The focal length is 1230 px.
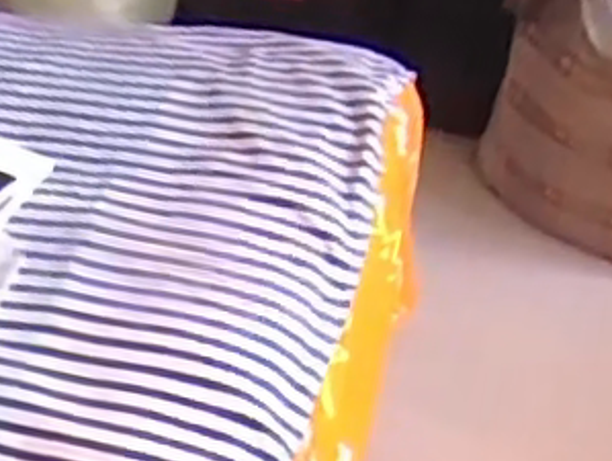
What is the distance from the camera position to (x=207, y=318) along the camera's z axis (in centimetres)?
92.8

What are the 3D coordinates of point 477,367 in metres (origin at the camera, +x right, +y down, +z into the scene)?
(0.215, 0.174, 1.596)

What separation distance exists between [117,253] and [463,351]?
2.402 ft

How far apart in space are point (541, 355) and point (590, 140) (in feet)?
0.913

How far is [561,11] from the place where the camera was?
1.700m

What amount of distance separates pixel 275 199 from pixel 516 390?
0.674m

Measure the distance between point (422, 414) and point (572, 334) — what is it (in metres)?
0.232

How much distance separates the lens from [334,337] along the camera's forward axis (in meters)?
0.958

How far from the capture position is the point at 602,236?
67.15 inches

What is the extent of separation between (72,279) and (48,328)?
54 millimetres

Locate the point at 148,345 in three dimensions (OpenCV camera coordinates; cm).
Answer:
(-11.5, 8.4, 89.5)

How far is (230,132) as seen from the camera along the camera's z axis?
109.8cm

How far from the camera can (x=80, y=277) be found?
949 mm

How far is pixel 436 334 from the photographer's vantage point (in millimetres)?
1612

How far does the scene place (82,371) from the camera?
883mm

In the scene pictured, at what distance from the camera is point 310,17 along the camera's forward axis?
6.331 feet

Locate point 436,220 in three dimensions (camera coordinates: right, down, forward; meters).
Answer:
(0.177, -0.014, 1.726)
